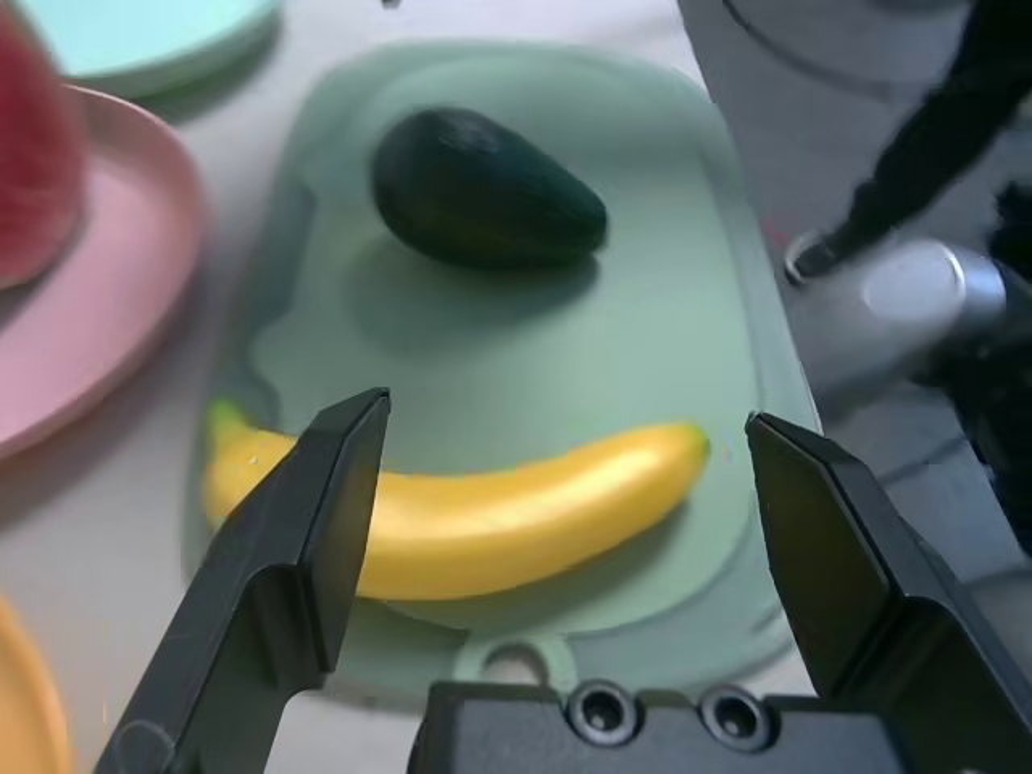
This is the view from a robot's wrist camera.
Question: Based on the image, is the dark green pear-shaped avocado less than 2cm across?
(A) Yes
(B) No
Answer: B

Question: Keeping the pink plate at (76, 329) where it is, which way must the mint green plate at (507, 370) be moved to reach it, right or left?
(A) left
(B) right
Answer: A

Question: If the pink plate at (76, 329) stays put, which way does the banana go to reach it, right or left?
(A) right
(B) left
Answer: B

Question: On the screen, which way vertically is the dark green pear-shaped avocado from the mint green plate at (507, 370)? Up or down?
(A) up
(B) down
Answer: A

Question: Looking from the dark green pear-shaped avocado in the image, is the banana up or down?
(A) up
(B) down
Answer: B

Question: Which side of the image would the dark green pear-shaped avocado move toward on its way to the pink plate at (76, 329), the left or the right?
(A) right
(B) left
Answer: B

